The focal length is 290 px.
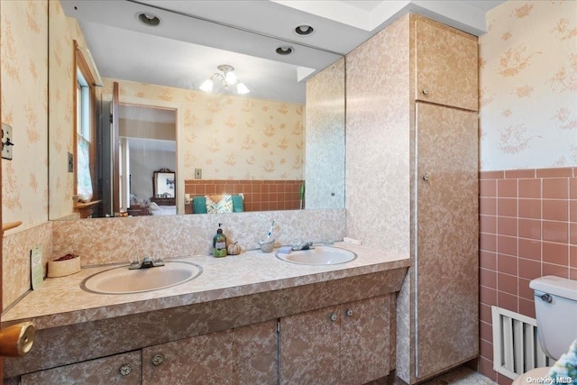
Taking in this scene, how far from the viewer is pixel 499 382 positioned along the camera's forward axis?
167 centimetres

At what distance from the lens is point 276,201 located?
1876 millimetres

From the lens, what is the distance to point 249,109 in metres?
1.82

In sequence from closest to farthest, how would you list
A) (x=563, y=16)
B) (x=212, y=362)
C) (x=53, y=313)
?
(x=53, y=313), (x=212, y=362), (x=563, y=16)

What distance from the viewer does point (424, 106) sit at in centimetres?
157

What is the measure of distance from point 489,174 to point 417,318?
96 centimetres

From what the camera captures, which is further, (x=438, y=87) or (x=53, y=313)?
(x=438, y=87)

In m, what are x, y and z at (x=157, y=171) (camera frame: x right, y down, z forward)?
(-0.73, -0.12, 1.59)

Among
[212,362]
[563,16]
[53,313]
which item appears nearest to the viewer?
[53,313]

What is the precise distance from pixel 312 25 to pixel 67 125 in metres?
1.39

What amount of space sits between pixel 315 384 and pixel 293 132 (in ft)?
4.84

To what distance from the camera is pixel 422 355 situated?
159 cm

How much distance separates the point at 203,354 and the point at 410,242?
115 centimetres

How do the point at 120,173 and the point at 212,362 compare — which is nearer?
the point at 212,362

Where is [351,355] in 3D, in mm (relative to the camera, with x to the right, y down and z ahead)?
(325, 845, 1480)

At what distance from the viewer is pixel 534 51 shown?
1.51 metres

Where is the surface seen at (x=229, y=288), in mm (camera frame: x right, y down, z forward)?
(-230, 376, 1114)

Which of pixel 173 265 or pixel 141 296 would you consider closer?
pixel 141 296

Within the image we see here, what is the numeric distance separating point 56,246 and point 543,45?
2609mm

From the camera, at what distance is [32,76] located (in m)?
1.12

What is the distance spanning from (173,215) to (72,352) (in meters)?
0.75

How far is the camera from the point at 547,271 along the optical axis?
147 cm

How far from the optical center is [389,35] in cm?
164
